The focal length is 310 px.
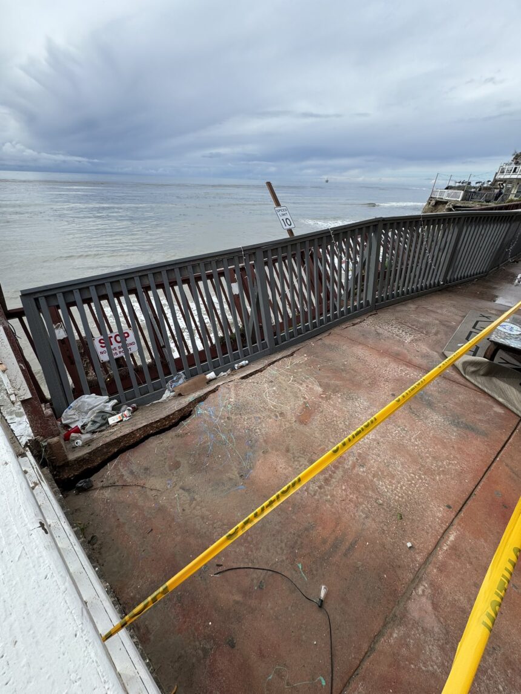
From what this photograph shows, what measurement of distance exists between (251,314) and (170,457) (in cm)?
200

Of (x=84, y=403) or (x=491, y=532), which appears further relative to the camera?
(x=84, y=403)

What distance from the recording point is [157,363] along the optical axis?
11.0ft

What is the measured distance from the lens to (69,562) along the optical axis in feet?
4.28

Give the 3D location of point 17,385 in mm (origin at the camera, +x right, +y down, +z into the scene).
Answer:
(-1707, 272, 2170)

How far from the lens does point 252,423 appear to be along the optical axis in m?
2.75

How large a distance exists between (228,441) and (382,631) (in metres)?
1.50

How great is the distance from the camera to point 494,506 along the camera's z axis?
2.05 meters

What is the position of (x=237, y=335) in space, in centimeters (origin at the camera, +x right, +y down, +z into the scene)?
(-28, -14, 382)

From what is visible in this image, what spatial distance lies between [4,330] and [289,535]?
2487mm

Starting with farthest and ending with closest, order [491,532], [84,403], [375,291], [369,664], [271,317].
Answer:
[375,291]
[271,317]
[84,403]
[491,532]
[369,664]

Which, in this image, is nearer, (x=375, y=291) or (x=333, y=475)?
(x=333, y=475)

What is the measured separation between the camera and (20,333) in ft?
25.8

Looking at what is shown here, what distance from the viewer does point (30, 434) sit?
2.03m

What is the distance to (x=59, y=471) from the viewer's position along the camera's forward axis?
2.23 m

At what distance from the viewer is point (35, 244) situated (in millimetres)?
18203

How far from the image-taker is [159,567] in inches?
69.3

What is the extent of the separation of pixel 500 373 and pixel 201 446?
3.10 meters

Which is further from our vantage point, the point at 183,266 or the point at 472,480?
the point at 183,266

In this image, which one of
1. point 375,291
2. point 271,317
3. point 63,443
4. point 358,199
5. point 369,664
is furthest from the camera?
point 358,199

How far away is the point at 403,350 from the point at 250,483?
8.95 ft

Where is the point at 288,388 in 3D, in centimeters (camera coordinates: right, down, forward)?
(29, 43, 321)

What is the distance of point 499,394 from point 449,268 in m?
4.18
